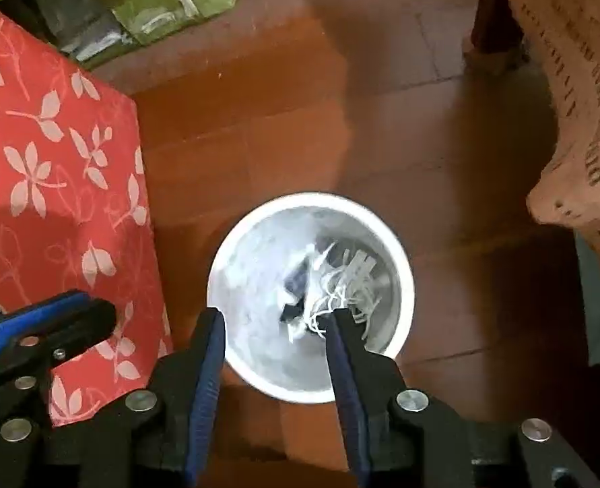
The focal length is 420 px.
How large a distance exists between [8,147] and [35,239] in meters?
0.100

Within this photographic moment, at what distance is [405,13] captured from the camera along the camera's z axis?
0.553m

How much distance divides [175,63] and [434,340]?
23.03 inches

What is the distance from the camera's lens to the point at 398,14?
1.819 feet

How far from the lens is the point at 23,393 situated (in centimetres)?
8.7

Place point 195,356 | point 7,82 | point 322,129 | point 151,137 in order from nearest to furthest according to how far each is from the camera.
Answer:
point 195,356 < point 7,82 < point 322,129 < point 151,137

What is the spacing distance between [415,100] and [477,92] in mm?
93

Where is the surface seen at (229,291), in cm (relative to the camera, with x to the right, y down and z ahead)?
(-6.9, 4.7, 40.7)

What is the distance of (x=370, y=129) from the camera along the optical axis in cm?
54.9

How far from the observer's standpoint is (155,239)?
601 millimetres

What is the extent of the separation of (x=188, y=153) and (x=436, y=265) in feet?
1.287

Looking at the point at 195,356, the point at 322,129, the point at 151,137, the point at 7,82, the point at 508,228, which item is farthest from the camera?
the point at 151,137

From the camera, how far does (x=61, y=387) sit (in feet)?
1.114

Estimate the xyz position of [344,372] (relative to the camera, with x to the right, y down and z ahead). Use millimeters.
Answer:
(11, 30, 95)

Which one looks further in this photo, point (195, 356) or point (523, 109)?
point (523, 109)

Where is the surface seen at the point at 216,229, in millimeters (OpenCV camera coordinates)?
(-119, -20, 583)

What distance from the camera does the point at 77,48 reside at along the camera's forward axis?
2.035 ft

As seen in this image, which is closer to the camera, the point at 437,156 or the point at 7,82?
the point at 7,82

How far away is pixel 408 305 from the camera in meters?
0.342

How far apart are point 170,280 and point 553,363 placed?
55.3 cm

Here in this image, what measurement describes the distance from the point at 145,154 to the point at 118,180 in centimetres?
11.0

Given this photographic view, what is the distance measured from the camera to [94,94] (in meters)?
0.500

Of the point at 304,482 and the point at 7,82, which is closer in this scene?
the point at 7,82
